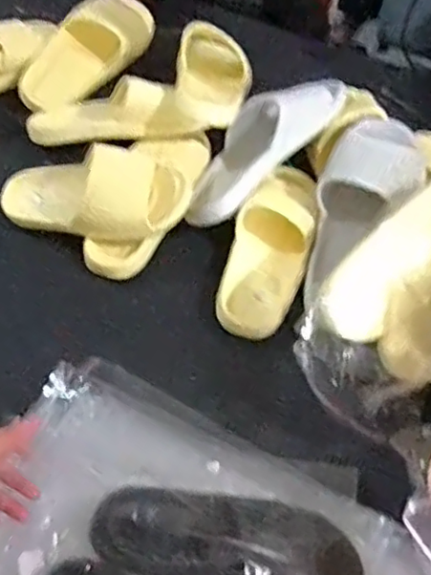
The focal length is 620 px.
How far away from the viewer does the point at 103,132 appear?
2.658 feet

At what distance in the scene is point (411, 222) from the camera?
672mm

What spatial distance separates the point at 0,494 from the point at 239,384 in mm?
281

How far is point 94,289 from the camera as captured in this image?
0.749 m

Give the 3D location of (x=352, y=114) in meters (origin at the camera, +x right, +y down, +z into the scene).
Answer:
(0.183, -0.231, 0.862)

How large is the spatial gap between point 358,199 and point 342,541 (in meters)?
0.384

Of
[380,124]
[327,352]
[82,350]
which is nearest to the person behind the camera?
[327,352]

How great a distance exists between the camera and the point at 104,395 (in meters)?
0.670

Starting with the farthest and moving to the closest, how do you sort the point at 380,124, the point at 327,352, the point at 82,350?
1. the point at 380,124
2. the point at 82,350
3. the point at 327,352

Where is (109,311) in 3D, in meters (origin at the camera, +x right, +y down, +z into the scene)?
(-0.127, 0.030, 0.731)

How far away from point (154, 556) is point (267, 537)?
10.6 centimetres

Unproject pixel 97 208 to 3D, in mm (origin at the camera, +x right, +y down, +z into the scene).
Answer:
(-138, -91, 726)

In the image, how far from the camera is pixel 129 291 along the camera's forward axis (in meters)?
0.755

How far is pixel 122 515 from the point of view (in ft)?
1.909

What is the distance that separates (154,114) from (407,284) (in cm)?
39.2

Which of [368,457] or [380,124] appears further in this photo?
[380,124]

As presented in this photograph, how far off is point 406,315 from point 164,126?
0.395m

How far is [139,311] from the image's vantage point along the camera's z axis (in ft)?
2.409

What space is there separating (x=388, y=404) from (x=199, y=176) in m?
0.389

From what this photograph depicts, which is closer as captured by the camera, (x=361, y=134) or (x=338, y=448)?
(x=338, y=448)

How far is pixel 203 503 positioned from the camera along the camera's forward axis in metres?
0.565

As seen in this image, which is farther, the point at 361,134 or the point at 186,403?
the point at 361,134

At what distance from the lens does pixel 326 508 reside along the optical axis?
0.602 metres
